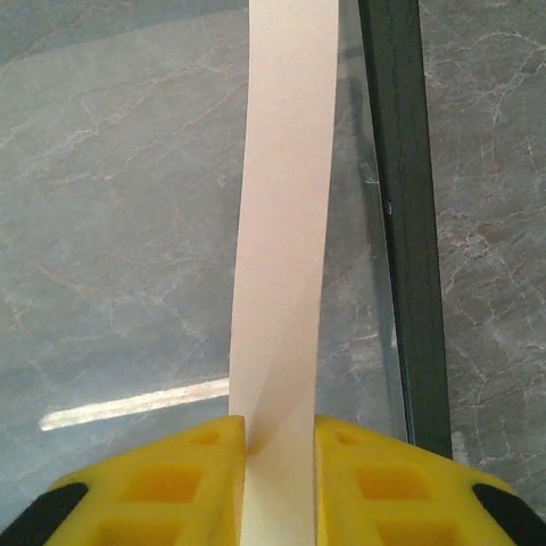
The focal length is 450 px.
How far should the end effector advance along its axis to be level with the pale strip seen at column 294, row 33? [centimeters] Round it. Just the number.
4
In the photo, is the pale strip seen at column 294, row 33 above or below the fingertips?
above
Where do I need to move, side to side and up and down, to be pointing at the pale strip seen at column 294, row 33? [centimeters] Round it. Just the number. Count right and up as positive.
+0, +8
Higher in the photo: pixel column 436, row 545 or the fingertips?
the fingertips
